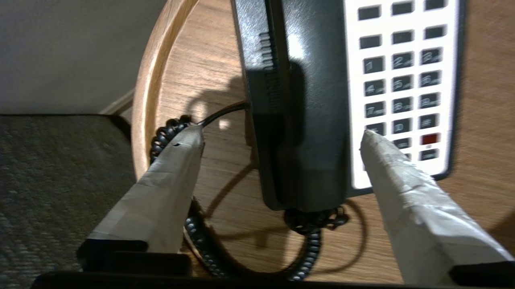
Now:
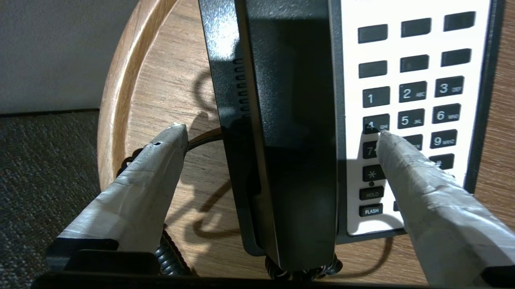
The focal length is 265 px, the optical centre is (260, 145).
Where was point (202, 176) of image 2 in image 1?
[224, 146]
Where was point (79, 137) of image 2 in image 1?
[85, 138]
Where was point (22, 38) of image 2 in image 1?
[52, 34]
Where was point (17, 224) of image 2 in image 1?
[37, 212]
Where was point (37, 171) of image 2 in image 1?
[50, 165]
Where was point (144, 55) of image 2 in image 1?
[174, 39]
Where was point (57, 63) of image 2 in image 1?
[76, 61]
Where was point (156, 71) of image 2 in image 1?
[184, 53]
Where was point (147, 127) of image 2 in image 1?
[175, 102]
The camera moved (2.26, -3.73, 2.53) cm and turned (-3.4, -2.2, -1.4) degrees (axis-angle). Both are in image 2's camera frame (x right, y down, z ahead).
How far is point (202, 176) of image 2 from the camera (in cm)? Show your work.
Match in image 1: (224, 146)
Lens distortion: small
Without the rotation = (224, 146) rotated by (3.4, 2.2, 1.4) degrees = (234, 130)
Parallax in y = 130 − 176 = -46 px
Pixels from centre = 130 − 145 = -15 px
Depth = (focal length × move down − pixels from centre × move ahead) ÷ parallax = (265 × (-3.73) − (-15) × 2.53) ÷ (-46) = (-988.45 − (-37.95)) ÷ (-46) = -950.5 ÷ (-46) = 20.7 cm
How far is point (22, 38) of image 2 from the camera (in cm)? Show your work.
Match in image 1: (52, 34)
Lens distortion: small
Without the rotation = (52, 34) rotated by (3.4, 2.2, 1.4) degrees = (66, 14)
Parallax in x = 66 − 22 = 44 px
Pixels from centre = 66 − 260 = -194 px
Depth = (focal length × move right − pixels from centre × move ahead) ÷ parallax = (265 × 2.26 − (-194) × 2.53) ÷ 44 = (598.9 − (-490.82)) ÷ 44 = 1089.72 ÷ 44 = 24.8 cm
